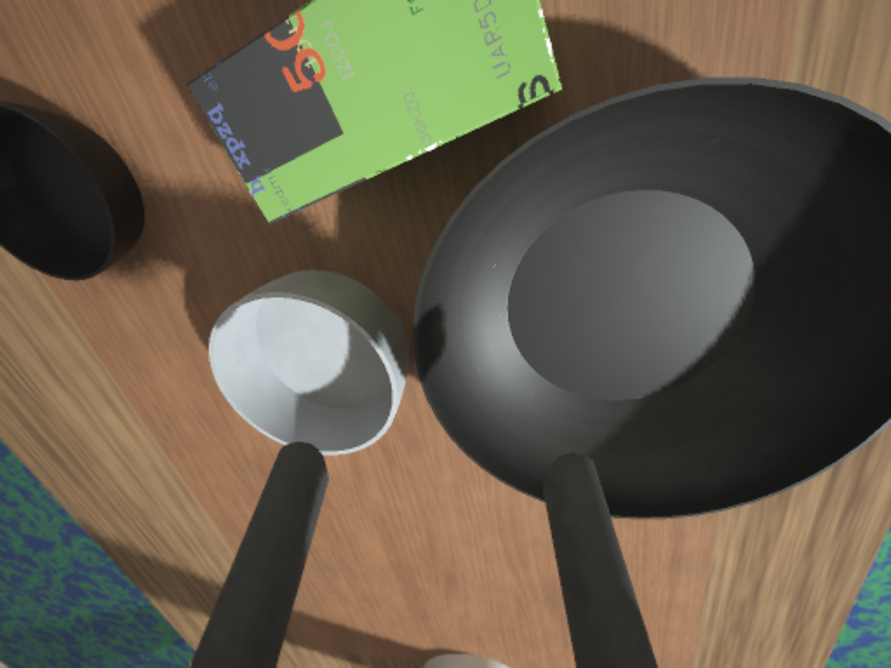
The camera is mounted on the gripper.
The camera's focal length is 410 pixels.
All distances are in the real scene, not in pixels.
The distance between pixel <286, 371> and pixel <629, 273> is 16.7 cm.
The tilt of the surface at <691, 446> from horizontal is 45°.
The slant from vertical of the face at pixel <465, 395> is 34°.
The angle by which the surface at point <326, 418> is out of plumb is 6°.
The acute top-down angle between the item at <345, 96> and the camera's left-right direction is 23°.
